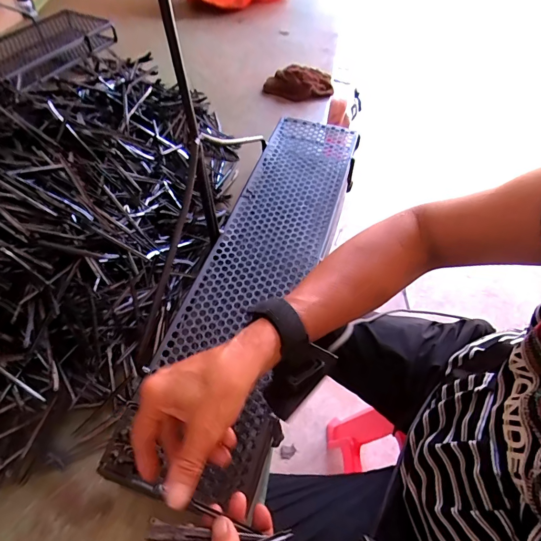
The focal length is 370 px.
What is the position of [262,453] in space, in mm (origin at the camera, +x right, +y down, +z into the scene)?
(-8, 180, 359)

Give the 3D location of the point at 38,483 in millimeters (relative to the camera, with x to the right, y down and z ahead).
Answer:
(-250, 230, 394)

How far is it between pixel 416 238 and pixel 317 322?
124mm

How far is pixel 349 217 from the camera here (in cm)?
131.2

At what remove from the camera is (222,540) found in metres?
0.261

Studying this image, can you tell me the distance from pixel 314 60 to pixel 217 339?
0.812 meters

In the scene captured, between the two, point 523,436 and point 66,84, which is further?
point 66,84

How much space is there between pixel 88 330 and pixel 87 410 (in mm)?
93

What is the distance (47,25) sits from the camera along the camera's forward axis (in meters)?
0.822

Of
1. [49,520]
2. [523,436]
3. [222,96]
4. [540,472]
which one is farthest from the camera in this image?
[222,96]

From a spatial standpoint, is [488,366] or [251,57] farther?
[251,57]

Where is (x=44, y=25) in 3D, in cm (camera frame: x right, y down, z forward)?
(-50.8, -55.1, 82.0)

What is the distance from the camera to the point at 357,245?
33.5 centimetres

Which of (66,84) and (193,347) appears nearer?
(193,347)

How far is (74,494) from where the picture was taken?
1.281 ft

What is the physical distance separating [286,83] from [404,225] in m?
0.584

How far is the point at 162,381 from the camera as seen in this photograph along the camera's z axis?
271 millimetres

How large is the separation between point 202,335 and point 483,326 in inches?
15.74

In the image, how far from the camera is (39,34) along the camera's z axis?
2.707ft

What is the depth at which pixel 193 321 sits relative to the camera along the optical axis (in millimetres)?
428

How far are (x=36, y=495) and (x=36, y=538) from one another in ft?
0.129

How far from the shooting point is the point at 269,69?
0.862 metres

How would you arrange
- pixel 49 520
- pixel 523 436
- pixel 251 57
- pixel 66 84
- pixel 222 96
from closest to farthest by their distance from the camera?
pixel 523 436 < pixel 49 520 < pixel 66 84 < pixel 222 96 < pixel 251 57
